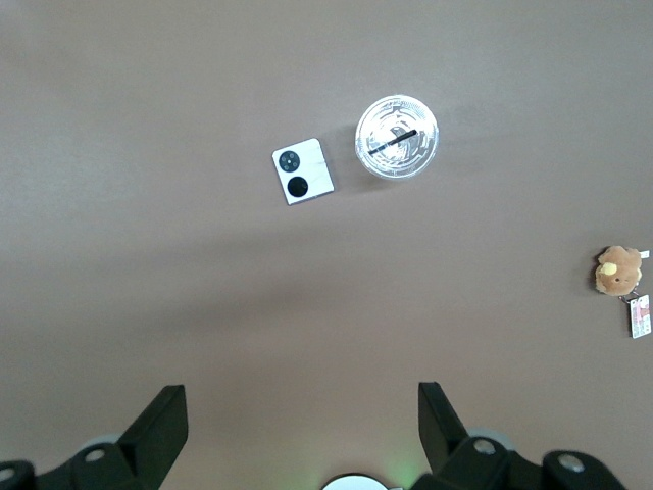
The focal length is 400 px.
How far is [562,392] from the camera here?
2.216 feet

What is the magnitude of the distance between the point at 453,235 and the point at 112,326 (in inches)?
23.24

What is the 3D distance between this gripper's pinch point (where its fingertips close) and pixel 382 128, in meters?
0.37

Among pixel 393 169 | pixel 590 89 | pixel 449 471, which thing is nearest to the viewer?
pixel 449 471

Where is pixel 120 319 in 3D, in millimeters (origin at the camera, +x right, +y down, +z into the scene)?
(-354, 123, 668)

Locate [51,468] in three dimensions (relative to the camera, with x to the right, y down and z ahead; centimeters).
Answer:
(-51.7, 41.2, 73.0)

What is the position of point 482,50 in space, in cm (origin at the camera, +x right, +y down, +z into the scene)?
(22.4, -28.7, 57.3)

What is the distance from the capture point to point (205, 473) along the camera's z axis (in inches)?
28.50

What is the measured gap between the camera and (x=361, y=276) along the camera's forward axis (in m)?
0.64

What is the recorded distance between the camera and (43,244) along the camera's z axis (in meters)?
0.65

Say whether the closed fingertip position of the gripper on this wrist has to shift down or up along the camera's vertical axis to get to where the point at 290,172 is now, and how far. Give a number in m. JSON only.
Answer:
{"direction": "up", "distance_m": 0.175}

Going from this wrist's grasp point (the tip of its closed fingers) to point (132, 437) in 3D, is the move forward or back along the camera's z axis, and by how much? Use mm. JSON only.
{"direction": "back", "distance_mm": 49}

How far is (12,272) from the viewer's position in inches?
25.81

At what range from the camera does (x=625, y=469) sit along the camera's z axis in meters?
0.70

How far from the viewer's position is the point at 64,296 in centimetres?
66.2

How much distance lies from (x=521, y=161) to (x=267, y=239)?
41.3 centimetres

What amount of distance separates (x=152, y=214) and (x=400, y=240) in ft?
1.31

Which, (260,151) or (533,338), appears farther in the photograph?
(533,338)

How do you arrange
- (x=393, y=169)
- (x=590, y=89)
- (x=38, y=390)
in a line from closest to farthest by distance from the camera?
(x=393, y=169), (x=590, y=89), (x=38, y=390)

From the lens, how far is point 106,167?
619 millimetres

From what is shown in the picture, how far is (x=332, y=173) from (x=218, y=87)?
0.21 meters

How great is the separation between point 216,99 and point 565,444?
2.722 feet

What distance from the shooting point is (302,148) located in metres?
0.60

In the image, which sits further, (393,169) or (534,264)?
(534,264)

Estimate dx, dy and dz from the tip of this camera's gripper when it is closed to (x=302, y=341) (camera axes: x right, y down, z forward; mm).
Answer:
(-34, 101, 504)

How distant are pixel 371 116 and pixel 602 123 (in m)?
0.39

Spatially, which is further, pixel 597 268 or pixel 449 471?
pixel 597 268
